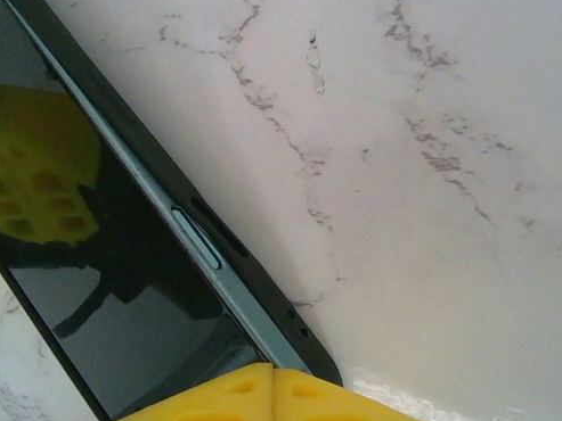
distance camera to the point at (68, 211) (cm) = 11.3
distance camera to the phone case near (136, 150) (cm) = 9.7
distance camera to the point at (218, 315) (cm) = 9.6
